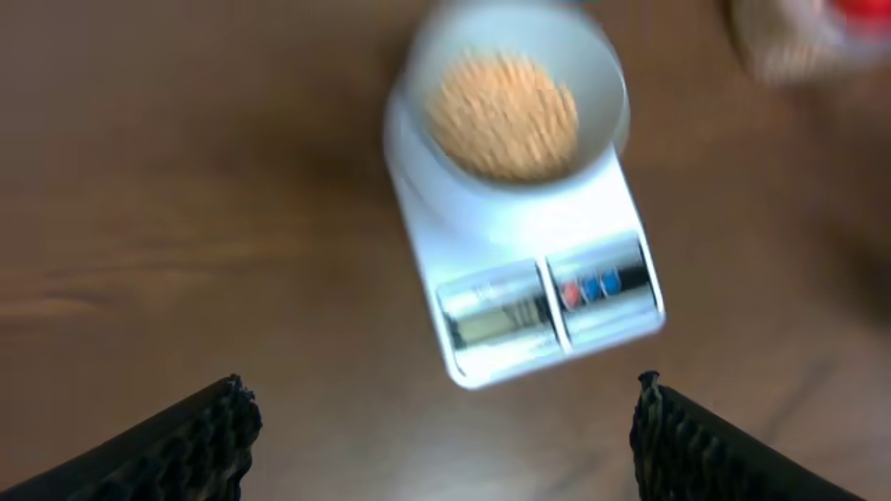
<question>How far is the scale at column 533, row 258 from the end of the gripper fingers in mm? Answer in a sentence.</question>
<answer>The gap between the jaw tips and the scale at column 533, row 258 is about 207 mm.</answer>
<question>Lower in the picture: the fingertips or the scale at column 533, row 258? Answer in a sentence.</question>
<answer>The fingertips are lower in the picture.</answer>
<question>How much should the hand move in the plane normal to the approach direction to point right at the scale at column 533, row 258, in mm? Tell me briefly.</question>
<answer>Go 55 mm to the right and 61 mm down.</answer>
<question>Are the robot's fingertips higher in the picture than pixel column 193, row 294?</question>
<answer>No.</answer>
